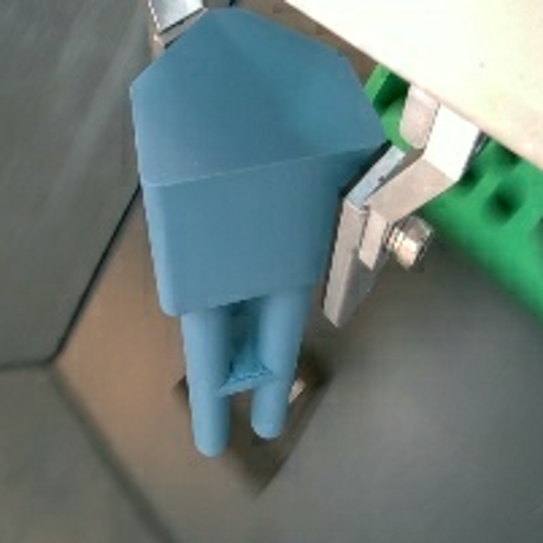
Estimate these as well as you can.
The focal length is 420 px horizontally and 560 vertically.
[request] More than 42 in between the camera and pixel x=90, y=257?
A) Yes
B) No
[reply] B
[request] Give the depth of pixel x=31, y=25 relative to the camera.
A) 17.2 in
B) 52.2 in
C) 30.0 in
[reply] A
[request] Distance between pixel x=268, y=282 and pixel x=290, y=141 please
A) 3.2 in
B) 1.6 in
C) 0.4 in
D) 0.8 in
[reply] B
[request] What depth would a depth sensor at the camera report for pixel x=474, y=449?
A) 10.3 in
B) 14.6 in
[reply] B
[request] Identify the one closer to the camera: pixel x=58, y=201 or pixel x=268, y=282.
A) pixel x=268, y=282
B) pixel x=58, y=201
[reply] A
[request] pixel x=290, y=141 further than 10 in from cam
A) Yes
B) No
[reply] B
[request] I need to know if pixel x=49, y=82 is closer than 30 in to the camera.
A) No
B) Yes
[reply] B
[request] Estimate how far pixel x=474, y=449 lies from pixel x=49, y=82 in the physical scene.
A) 29.0 in
B) 20.0 in
[reply] B
